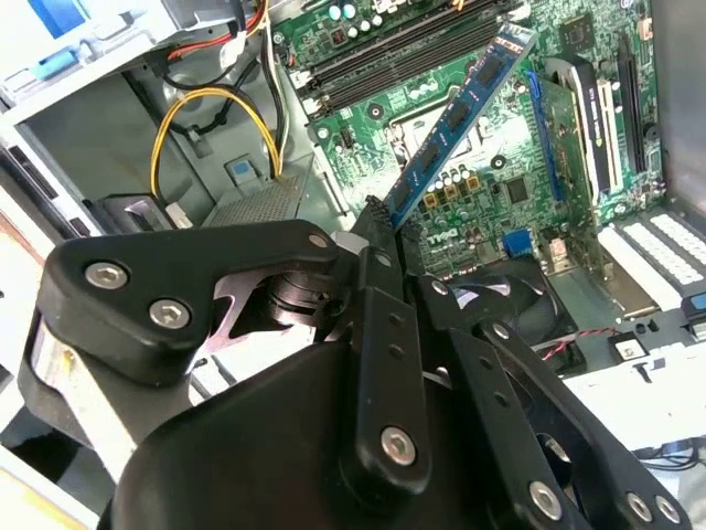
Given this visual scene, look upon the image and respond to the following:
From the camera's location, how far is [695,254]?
30.6 cm

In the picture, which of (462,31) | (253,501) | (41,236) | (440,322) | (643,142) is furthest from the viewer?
(643,142)

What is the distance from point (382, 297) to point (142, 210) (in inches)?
6.74

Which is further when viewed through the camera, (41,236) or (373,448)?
(41,236)

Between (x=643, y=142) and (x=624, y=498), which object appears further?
(x=643, y=142)

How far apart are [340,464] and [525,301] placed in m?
0.27

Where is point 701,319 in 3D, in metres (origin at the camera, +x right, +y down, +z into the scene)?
(0.207, 0.034, 0.256)

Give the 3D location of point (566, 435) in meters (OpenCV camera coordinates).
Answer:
(0.046, 0.037, 0.093)

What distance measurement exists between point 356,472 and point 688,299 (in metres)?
0.29

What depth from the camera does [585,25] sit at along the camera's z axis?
29.3cm

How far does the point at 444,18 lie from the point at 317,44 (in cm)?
8.7

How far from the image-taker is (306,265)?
10.6 cm

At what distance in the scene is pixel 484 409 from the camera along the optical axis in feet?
0.26

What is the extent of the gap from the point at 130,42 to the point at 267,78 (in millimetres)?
152

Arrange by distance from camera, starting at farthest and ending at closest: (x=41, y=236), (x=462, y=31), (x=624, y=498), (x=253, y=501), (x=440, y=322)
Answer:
(x=462, y=31) → (x=41, y=236) → (x=440, y=322) → (x=624, y=498) → (x=253, y=501)

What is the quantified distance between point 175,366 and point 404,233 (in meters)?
0.10

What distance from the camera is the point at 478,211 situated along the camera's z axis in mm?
368

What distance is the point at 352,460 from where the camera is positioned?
2.40 inches

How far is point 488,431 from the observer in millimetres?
74

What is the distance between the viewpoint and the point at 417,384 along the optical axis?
77 millimetres

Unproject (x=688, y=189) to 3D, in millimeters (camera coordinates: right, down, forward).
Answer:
(256, -56, 328)

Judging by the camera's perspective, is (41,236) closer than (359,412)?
No

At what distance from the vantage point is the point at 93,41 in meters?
0.17
